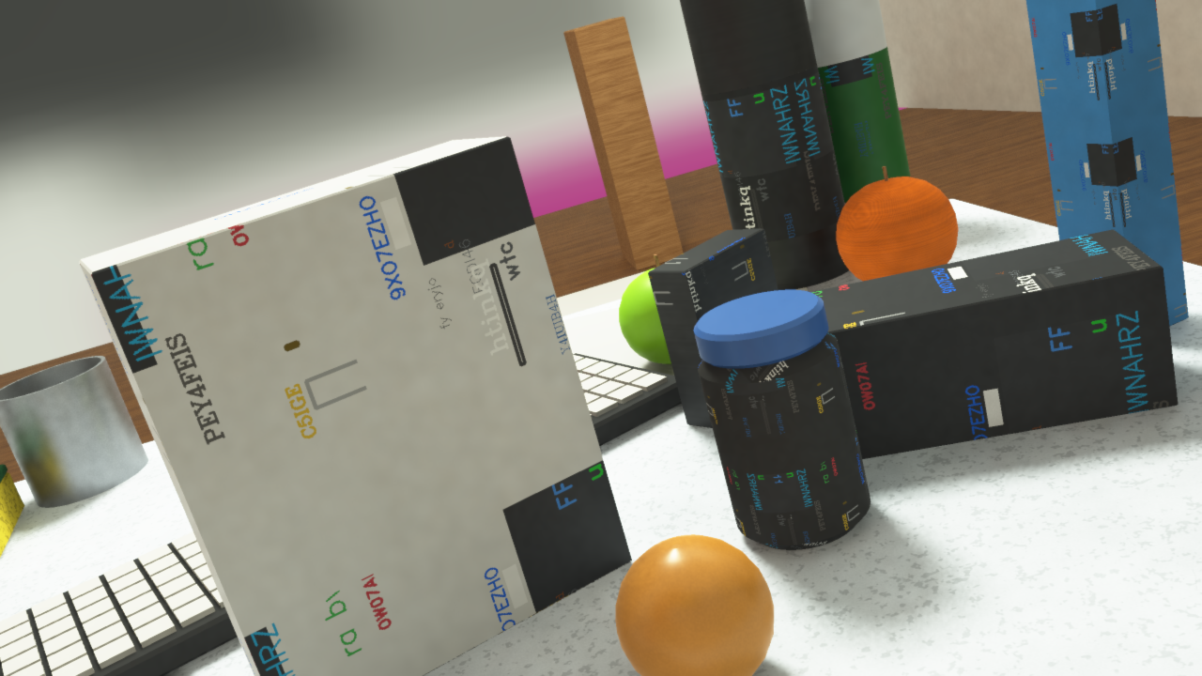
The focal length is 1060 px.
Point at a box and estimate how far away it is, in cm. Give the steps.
Pixel: (369, 412)
Edge pixels: (176, 491), (575, 363)
Apparent size = √((575 - 176)² + (491 - 363)²) = 419 px
Physical size ≈ 16.5 cm
Distance = focal length · physical size / apparent size = 1060 · 16.5 / 419 = 41.7 cm
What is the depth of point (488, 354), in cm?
43.6
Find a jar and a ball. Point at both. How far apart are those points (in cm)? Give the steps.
Jar: at (782, 419), depth ≈ 43.2 cm
Ball: at (694, 610), depth ≈ 35.3 cm
Difference in the image plane ≈ 7.2 cm
Depth difference = 43.2 - 35.3 = 7.9 cm
Total distance = √(difference in the image plane² + depth difference²) = √(7.2² + 7.9²) = 10.7 cm
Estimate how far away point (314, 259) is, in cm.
39.6
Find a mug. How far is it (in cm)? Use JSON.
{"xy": [70, 432], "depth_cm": 77.1}
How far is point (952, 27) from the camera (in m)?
4.843
